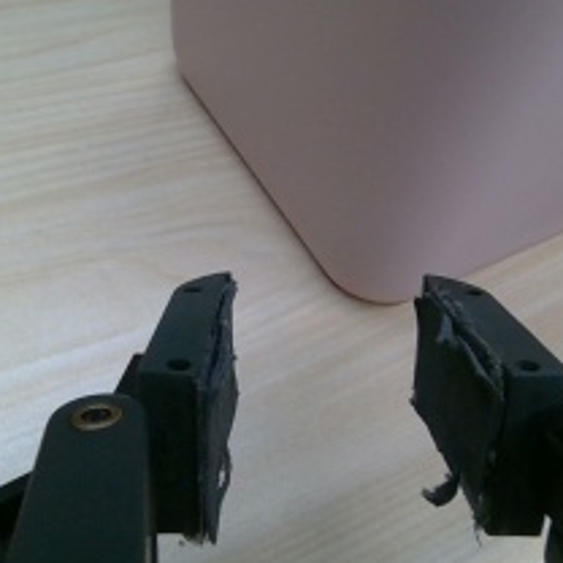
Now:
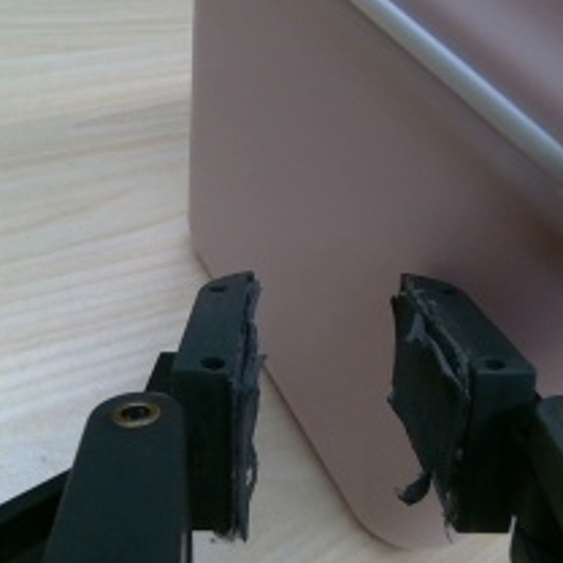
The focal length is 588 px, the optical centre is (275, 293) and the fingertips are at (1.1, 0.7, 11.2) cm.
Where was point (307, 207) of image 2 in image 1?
out of view
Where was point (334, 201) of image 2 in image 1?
out of view
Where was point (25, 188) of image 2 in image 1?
[17, 25]
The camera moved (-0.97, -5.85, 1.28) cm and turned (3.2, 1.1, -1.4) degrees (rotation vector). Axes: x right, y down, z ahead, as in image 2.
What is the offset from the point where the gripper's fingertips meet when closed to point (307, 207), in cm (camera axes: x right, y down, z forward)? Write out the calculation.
Same point in image 1: out of view, so can't triangulate
Estimated depth ~ 14.4 cm
Right of the camera = (x - centre x) * depth / focal length = (307 - 275) * 14.4 / 588 = 0.8 cm
Down from the camera = (y - centre y) * depth / focal length = (207 - 293) * 14.4 / 588 = -2.1 cm
Offset = (right, down, depth) - fingertips = (0.8, -2.1, 14.4) - (1.1, 0.7, 11.2) = (-0.3, -2.8, 3.2) cm
Would closing now pinch that exact spot? no
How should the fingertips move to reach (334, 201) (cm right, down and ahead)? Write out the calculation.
Same point in image 1: out of view, so can't triangulate
Estimated depth ~ 12.7 cm
Right of the camera = (x - centre x) * depth / focal length = (334 - 275) * 12.7 / 588 = 1.3 cm
Down from the camera = (y - centre y) * depth / focal length = (201 - 293) * 12.7 / 588 = -2.0 cm
Offset = (right, down, depth) - fingertips = (1.3, -2.0, 12.7) - (1.1, 0.7, 11.2) = (0.2, -2.7, 1.5) cm
Would closing now pinch that exact spot? no
